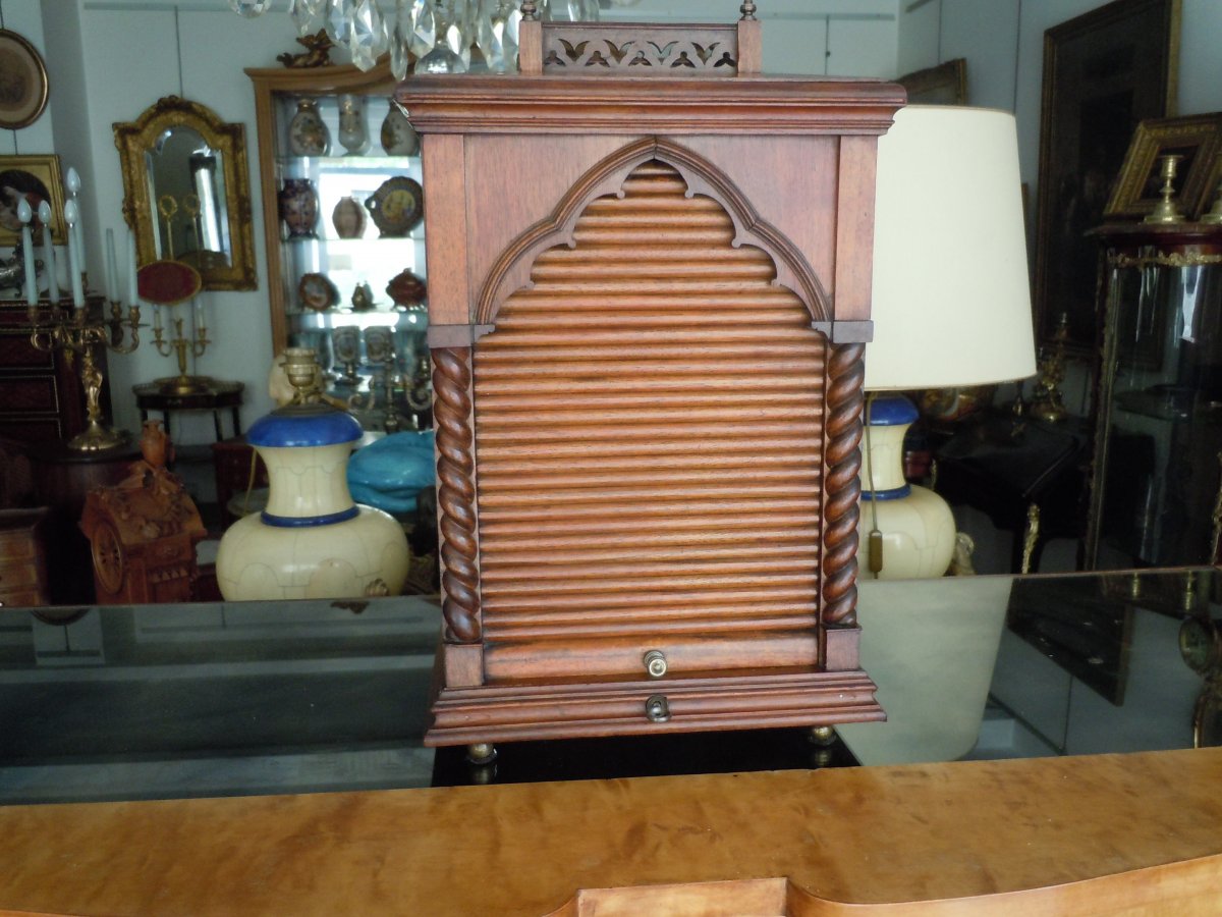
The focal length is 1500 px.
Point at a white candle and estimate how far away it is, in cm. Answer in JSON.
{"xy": [73, 255], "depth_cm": 317.0}
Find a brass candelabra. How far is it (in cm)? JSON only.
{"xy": [85, 343], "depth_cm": 323.2}
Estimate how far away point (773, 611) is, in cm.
125.6
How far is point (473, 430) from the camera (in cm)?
120.2
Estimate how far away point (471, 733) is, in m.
1.21
